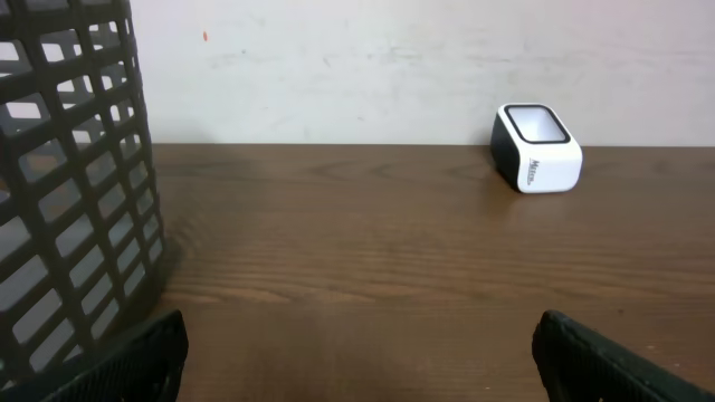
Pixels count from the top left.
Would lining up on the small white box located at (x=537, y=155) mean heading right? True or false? True.
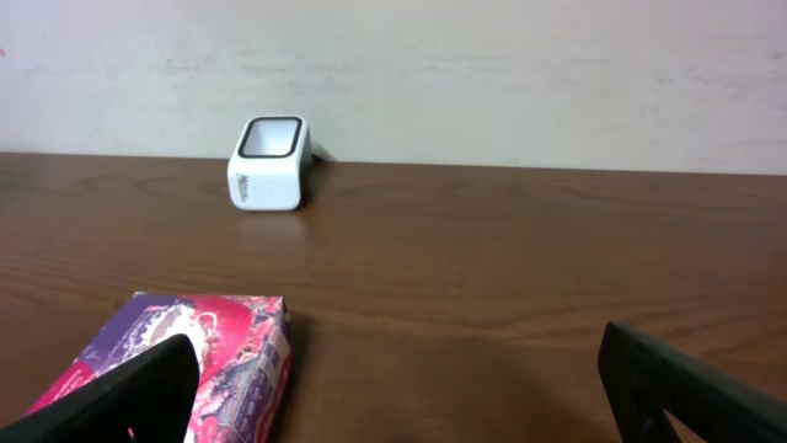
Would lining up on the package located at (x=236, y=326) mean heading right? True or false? False.
